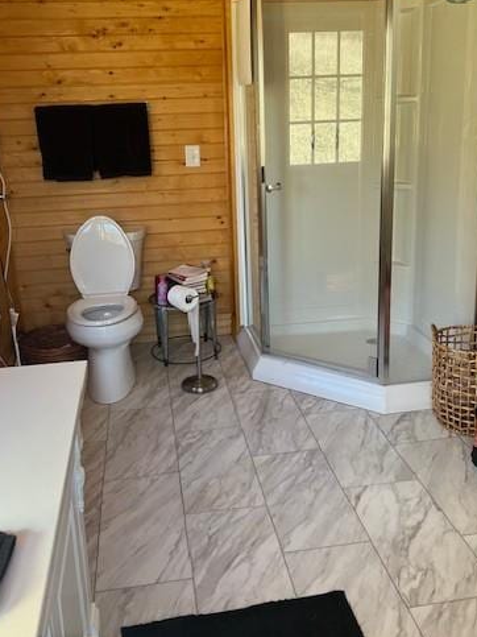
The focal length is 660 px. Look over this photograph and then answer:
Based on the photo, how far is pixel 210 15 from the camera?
11.8 ft

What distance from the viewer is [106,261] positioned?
367 cm

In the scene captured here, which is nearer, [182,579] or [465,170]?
[182,579]

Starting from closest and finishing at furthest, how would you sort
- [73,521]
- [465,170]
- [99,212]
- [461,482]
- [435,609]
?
[73,521]
[435,609]
[461,482]
[465,170]
[99,212]

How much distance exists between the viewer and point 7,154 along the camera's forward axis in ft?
12.0

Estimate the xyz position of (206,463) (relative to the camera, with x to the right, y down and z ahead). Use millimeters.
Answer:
(-136, 609, 2810)

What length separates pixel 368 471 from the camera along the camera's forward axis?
8.87ft

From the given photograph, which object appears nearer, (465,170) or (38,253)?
(465,170)

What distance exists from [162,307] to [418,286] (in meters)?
1.42

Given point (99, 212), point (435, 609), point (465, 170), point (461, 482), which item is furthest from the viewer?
point (99, 212)

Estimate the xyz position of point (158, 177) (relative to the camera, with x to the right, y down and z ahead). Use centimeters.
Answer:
(-47, -83, 383)

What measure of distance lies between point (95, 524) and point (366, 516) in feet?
3.24

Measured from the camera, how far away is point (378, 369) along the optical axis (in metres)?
3.20

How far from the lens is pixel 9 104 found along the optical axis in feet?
11.8

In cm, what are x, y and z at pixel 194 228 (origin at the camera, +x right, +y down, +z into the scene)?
(-27, -55, 398)

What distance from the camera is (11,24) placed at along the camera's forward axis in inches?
137

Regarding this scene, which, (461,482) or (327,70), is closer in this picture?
(461,482)

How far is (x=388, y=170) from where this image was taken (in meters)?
2.91

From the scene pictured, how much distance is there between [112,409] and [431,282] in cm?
179

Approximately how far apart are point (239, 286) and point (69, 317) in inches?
43.0

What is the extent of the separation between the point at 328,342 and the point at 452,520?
4.49 ft

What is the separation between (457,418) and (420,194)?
4.22ft

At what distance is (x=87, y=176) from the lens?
370 cm
